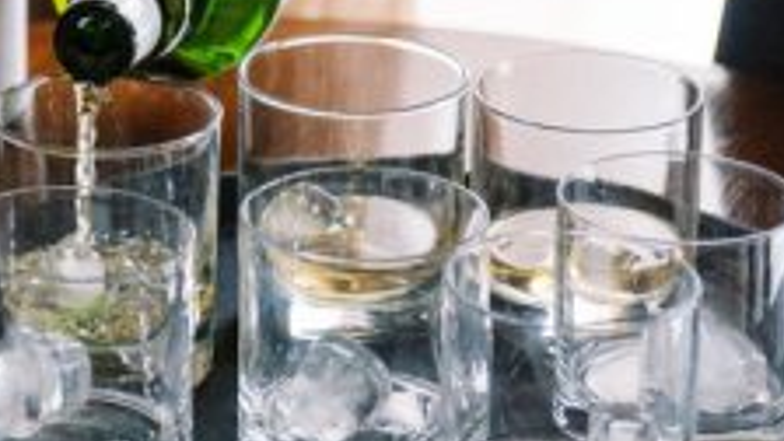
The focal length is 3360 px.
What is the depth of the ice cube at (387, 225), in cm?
115.5
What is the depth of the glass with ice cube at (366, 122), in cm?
119.1
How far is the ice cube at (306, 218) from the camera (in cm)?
115.1
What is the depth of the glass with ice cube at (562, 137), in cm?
119.9
